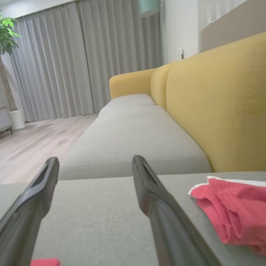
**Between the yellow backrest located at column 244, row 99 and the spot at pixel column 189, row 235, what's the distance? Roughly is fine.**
57 cm

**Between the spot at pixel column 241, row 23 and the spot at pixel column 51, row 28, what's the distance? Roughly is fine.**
357 cm

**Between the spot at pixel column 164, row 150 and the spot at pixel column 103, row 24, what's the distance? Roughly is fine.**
365 cm

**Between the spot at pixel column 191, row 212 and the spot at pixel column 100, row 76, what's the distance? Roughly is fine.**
383 cm

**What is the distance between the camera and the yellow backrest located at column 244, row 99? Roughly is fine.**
55 cm

